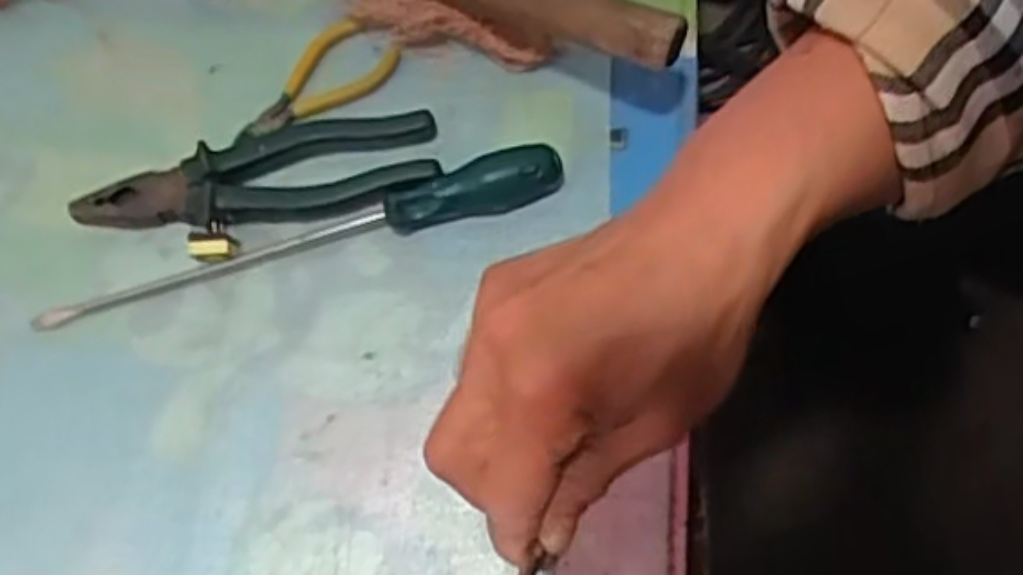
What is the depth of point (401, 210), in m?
0.54
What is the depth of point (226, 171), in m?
0.56
